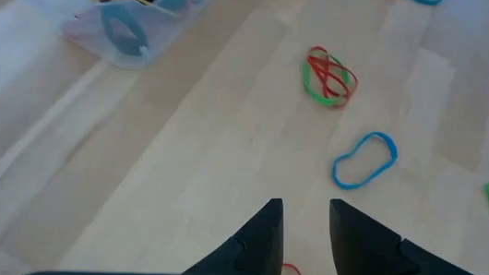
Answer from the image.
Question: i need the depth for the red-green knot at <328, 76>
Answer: The camera is 0.311 m from the red-green knot at <328, 76>.

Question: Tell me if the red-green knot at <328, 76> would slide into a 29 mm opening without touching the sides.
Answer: No

